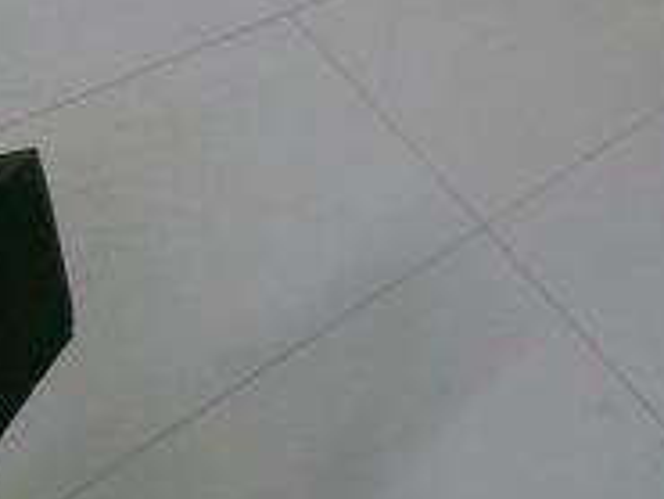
How far into the scene is the surface at (547, 8), counting from the camera? (Unit: mm)
=> 263 millimeters or so.
Let me check the distance from the surface at (421, 475) to the surface at (299, 19). (Unit: mm)
=> About 144 millimeters.
the depth at the surface at (604, 105)? (Unit: mm)
=> Roughly 243 millimeters.
Distance of the surface at (547, 8) relative to the surface at (299, 156)? (Unit: mm)
=> They're about 110 millimeters apart.
Along the viewing direction, how far away is the surface at (421, 475)? (Unit: mm)
=> Estimated at 177 millimeters.
In this picture, how far from the camera is the surface at (299, 19)? (Unit: mm)
=> Around 244 millimeters.
distance from the surface at (644, 274) to the surface at (109, 324)? (Unit: mm)
=> 142 millimeters
Guess how far the surface at (109, 324) is from the lens. (Unit: mm)
=> The depth is 186 millimeters.
